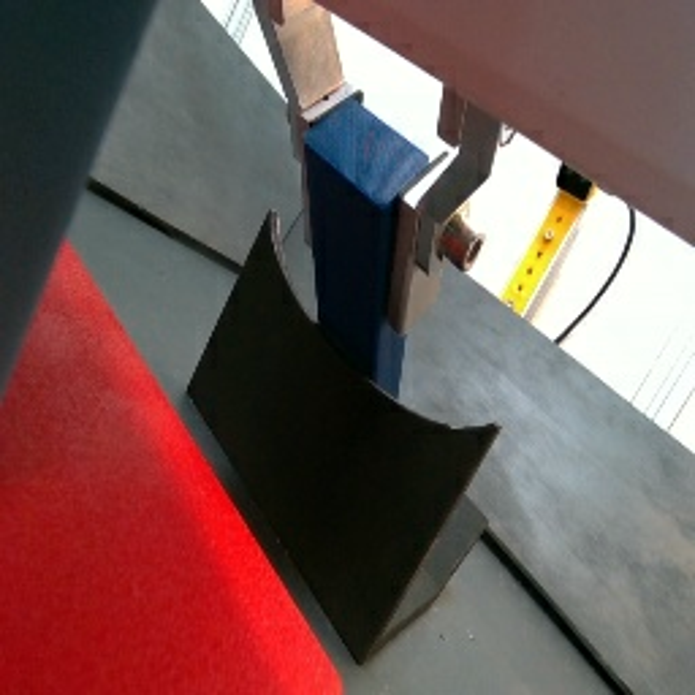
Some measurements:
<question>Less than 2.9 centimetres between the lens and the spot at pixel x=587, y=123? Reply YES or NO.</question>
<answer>NO</answer>
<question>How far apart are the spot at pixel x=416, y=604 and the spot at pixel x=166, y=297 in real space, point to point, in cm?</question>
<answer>20.2 centimetres</answer>
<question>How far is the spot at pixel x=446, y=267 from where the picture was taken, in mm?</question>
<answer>517 millimetres</answer>
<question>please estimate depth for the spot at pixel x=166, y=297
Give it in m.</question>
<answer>0.273 metres</answer>
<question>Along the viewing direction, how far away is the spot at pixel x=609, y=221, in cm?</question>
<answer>55.1 centimetres</answer>
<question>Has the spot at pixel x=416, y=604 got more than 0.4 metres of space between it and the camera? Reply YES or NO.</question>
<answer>NO</answer>
